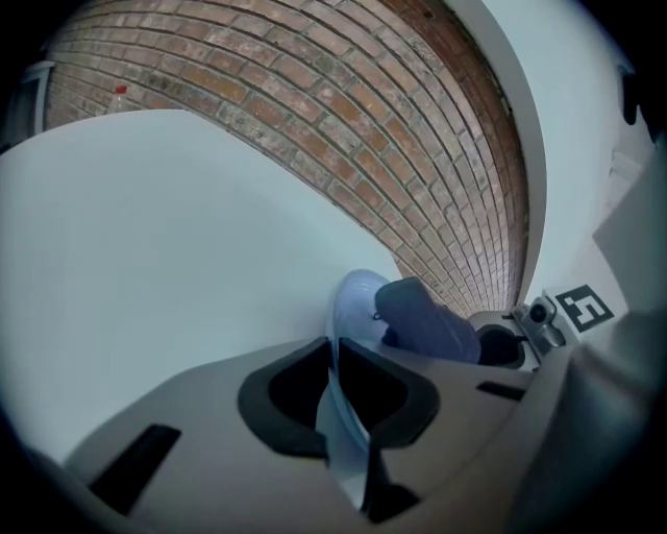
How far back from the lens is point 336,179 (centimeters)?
around 41.8 cm

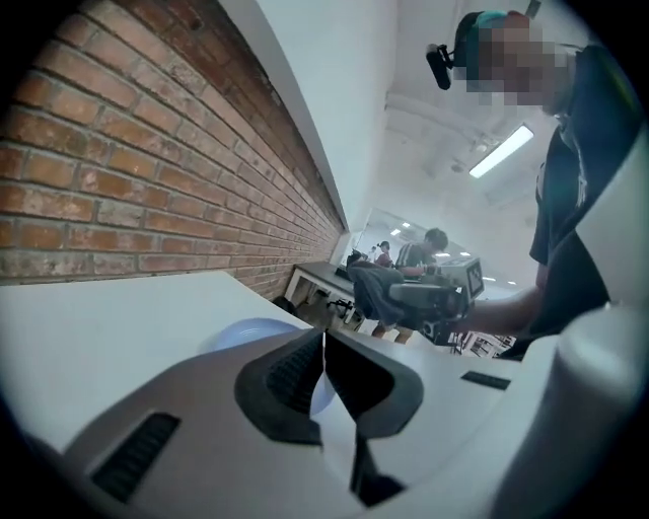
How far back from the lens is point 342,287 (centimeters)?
around 126.5 cm

